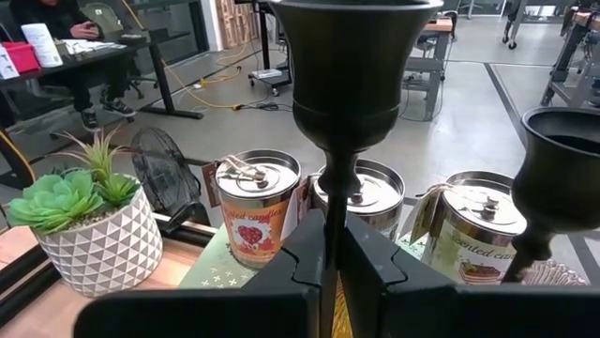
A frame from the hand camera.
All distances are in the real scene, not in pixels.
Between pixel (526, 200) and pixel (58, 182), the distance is 0.5 m.
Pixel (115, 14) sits 3.0 m from the camera.
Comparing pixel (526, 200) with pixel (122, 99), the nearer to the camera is pixel (526, 200).
